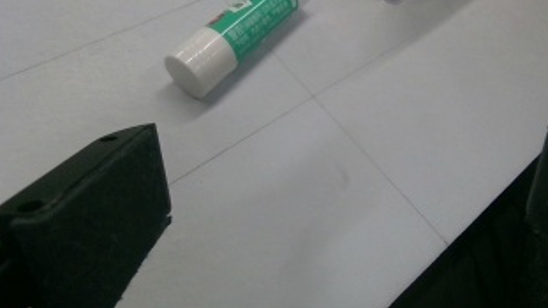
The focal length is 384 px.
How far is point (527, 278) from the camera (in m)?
0.237
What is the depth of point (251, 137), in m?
0.197
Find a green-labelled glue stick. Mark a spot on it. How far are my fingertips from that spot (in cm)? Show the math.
Where the fingertips would meet: pixel (339, 159), depth ≈ 10.8 cm
Green-labelled glue stick: pixel (238, 20), depth ≈ 19.6 cm
Forward = object depth − fingertip depth = 19.6 − 10.8 = 8.8 cm
Right of the fingertips ≈ -4.8 cm
Down from the fingertips ≈ -7.6 cm
Straight-line distance = √(forward² + right² + down²) = √(8.8² + (-4.8)² + (-7.6)²) = 12.6 cm
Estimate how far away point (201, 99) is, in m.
0.201
